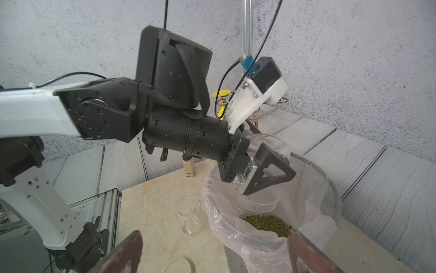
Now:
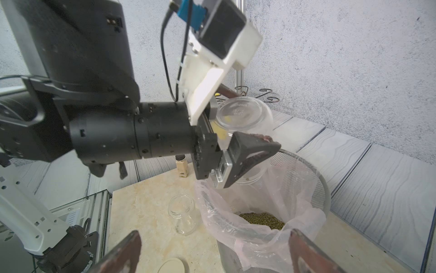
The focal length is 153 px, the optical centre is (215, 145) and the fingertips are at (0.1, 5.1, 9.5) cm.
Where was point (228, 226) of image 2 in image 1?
[235, 233]
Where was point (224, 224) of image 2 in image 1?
[231, 230]
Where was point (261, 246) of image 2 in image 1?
[268, 254]
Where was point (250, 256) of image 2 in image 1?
[257, 263]
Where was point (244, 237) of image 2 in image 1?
[251, 244]
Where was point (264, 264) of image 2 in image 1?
[271, 271]
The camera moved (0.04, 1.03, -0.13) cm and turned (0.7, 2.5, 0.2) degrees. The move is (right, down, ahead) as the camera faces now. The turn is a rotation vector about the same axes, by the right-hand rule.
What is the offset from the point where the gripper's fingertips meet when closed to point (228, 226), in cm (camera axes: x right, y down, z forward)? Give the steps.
Match in image 1: (235, 233)
Lens distortion: small
Without the rotation = (235, 233) rotated by (-0.7, -2.5, -0.2) degrees = (229, 235)
Parallax in y = 235 - 226 = 9 px, too small to triangulate
Estimated depth ≈ 22.3 cm
Right of the camera ≈ 1.9 cm
Down from the camera ≈ 11.1 cm
Offset = (right, down, depth) - fingertips = (1.9, 11.1, 22.3) - (0.1, 5.1, 9.5) = (1.8, 6.0, 12.8) cm
Between the fingers? no
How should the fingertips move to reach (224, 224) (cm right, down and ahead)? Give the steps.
Match in image 1: (231, 230)
Lens distortion: small
Without the rotation = (231, 230) rotated by (-0.7, -2.5, -0.2) degrees = (225, 232)
Parallax in y = 232 - 224 = 8 px, too small to triangulate
Estimated depth ≈ 22.6 cm
Right of the camera ≈ 1.3 cm
Down from the camera ≈ 10.9 cm
Offset = (right, down, depth) - fingertips = (1.3, 10.9, 22.6) - (0.1, 5.1, 9.5) = (1.2, 5.8, 13.1) cm
Between the fingers? no
